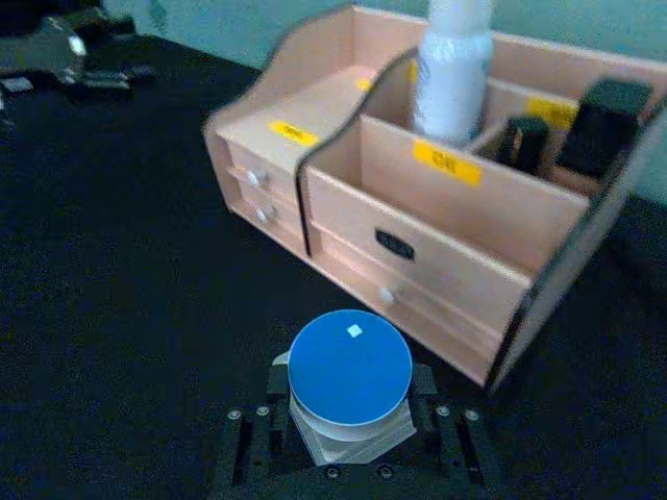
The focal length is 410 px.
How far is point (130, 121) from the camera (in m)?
0.55
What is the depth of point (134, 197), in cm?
42.6
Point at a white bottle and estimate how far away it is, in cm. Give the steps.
Position in the image: (456, 44)
Endpoints: (419, 69), (487, 75)
Size in pixels = sqrt((487 - 419)**2 + (75 - 69)**2) = 68 px
Actual size ~ 4.1 cm
Depth = focal length * actual size / size in pixels = 410 * 4.1 / 68 = 24.7 cm
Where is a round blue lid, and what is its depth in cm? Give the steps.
Position in the image: (335, 388)
Endpoints: (289, 368), (411, 368)
Size in pixels = 411 - 289 = 122 px
Actual size ~ 4.5 cm
Depth = focal length * actual size / size in pixels = 410 * 4.5 / 122 = 15.1 cm
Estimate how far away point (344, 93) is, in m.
0.38
